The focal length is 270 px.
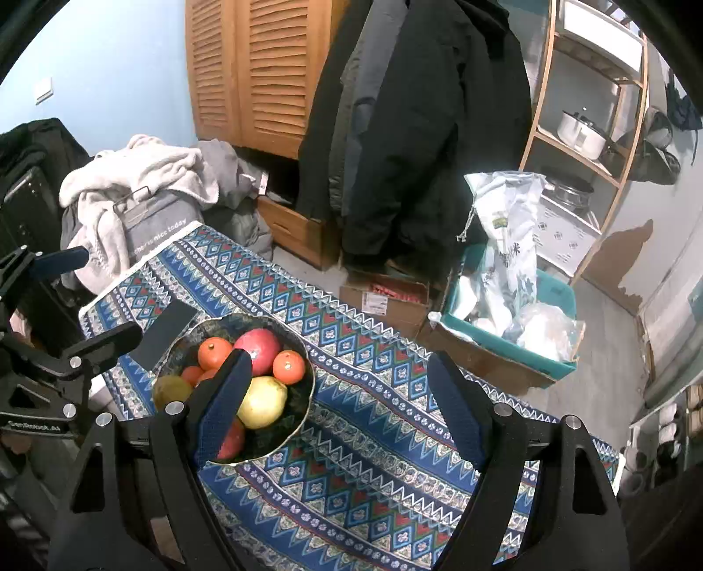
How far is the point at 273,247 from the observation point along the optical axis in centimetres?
113.1

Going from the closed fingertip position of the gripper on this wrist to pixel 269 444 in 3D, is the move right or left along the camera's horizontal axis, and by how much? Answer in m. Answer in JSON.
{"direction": "left", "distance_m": 0.088}

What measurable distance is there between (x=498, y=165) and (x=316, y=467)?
65.0 cm

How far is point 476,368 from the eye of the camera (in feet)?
1.800

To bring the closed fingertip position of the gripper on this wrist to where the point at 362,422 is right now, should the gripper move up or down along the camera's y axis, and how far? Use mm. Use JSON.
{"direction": "down", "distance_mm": 151}

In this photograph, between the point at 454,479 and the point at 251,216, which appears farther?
the point at 251,216

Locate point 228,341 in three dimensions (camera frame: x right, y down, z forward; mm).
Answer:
(-173, 90, 391)

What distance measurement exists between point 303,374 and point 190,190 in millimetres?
521

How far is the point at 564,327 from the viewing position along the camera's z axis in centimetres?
42.8

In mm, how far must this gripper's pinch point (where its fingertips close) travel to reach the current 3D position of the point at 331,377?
285

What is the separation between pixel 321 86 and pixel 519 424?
690mm

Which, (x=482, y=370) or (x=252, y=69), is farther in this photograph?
(x=252, y=69)

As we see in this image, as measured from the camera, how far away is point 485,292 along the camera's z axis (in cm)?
53.3

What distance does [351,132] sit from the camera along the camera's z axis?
515mm

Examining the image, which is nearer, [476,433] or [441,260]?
[476,433]

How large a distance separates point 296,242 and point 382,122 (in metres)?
0.624

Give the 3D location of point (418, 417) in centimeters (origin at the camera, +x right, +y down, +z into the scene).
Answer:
(11.4, 19.4, 35.0)

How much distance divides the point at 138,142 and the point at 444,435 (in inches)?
40.40

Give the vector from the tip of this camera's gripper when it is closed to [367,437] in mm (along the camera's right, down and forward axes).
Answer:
(36, 170, 193)

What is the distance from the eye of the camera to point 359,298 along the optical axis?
800 mm

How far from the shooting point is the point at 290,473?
272 mm

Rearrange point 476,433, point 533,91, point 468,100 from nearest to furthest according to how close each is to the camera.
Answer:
point 476,433 → point 468,100 → point 533,91

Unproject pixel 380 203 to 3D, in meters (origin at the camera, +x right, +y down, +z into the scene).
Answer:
(0.086, -0.172, 0.559)

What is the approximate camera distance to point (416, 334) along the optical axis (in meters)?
0.791

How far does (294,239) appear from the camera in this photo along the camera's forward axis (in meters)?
1.006

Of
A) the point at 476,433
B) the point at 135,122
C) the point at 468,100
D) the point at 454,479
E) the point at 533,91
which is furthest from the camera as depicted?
the point at 135,122

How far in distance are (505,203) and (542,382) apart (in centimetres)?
41.5
